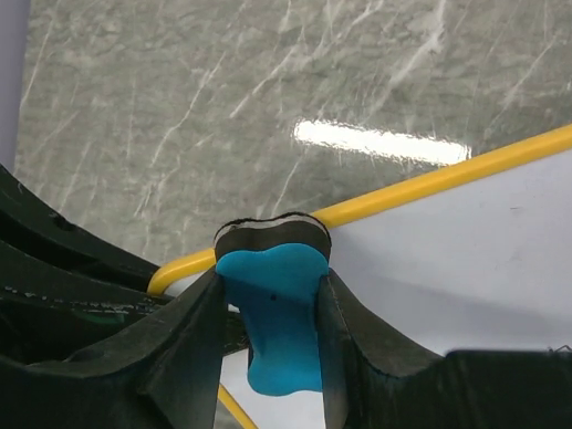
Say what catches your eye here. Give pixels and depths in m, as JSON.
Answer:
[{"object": "eraser", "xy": [277, 303], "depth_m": 0.137}]

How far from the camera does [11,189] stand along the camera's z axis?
0.149 m

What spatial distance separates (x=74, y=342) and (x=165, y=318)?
7.6cm

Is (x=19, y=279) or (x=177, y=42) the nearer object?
(x=19, y=279)

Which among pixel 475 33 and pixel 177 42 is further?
pixel 177 42

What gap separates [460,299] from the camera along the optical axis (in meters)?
0.166

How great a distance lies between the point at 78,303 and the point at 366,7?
0.293 m

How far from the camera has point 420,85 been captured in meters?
0.311

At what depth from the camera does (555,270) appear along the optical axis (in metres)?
0.160

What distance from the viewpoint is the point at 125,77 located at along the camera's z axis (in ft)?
1.452

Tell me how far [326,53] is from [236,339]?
0.831ft

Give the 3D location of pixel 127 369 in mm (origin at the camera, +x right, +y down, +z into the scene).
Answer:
(-24, 23, 64)

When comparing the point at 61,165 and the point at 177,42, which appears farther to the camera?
the point at 61,165

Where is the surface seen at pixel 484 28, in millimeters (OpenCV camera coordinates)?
(133, -125, 291)

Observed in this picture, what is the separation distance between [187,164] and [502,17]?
279mm

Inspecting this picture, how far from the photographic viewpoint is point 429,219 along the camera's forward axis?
5.73 inches

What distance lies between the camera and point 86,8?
0.466 meters

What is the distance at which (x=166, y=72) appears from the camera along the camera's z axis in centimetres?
41.8
